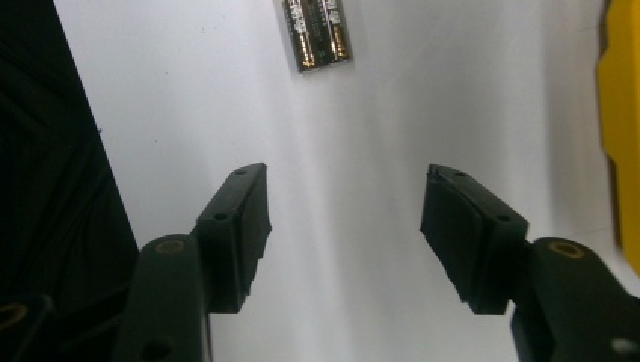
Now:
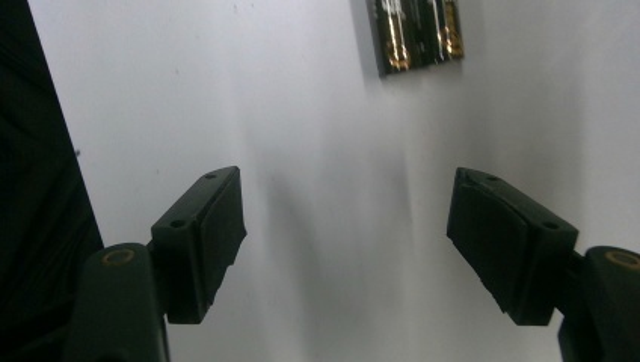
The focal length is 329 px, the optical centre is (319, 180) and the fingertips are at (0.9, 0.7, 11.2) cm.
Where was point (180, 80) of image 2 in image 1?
[169, 80]
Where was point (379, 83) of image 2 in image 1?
[300, 76]
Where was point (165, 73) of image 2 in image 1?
[158, 74]
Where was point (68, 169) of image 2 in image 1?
[76, 154]
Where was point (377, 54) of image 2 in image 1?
[296, 57]
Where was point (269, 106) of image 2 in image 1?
[230, 98]
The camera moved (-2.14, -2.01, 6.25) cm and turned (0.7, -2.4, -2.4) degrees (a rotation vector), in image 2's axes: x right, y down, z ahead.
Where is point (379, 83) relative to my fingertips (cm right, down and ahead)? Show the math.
Same point in image 1: (300, 76)
Lens distortion: small
With the camera's turn undone = (300, 76) rotated by (-0.7, 2.4, 2.4) degrees = (318, 80)
Parallax in x = 318 − 379 = -61 px
Pixels from centre = 318 − 319 = -1 px
Depth = (focal length × move right − pixels from centre × move ahead) / parallax = (329 × (-2.14) − (-1) × 6.25) / (-61) = (-704.06 − (-6.25)) / (-61) = -697.81 / (-61) = 11.4 cm
Right of the camera = (x − centre x) × depth / focal length = (379 − 319) × 11.4 / 329 = 2.1 cm
Down from the camera = (y − centre y) × depth / focal length = (83 − 180) × 11.4 / 329 = -3.4 cm
From the fingertips = (right, down, depth) − fingertips = (2.1, -3.4, 11.4) − (0.9, 0.7, 11.2) = (1.2, -4.1, 0.2) cm
Between the fingers? no
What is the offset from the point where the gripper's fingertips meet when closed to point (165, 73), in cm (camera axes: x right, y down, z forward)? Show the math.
Same point in image 1: (158, 74)
Lens distortion: small
With the camera's turn undone = (158, 74) rotated by (-0.7, 2.4, 2.4) degrees = (180, 74)
Parallax in x = 180 − 165 = 15 px
Pixels from centre = 180 − 319 = -139 px
Depth = (focal length × move right − pixels from centre × move ahead) / parallax = (329 × (-2.14) − (-139) × 6.25) / 15 = (-704.06 − (-868.75)) / 15 = 164.69 / 15 = 11.0 cm
Right of the camera = (x − centre x) × depth / focal length = (165 − 319) × 11.0 / 329 = -5.1 cm
Down from the camera = (y − centre y) × depth / focal length = (73 − 180) × 11.0 / 329 = -3.6 cm
From the fingertips = (right, down, depth) − fingertips = (-5.1, -3.6, 11.0) − (0.9, 0.7, 11.2) = (-6.0, -4.3, -0.2) cm
Between the fingers? no
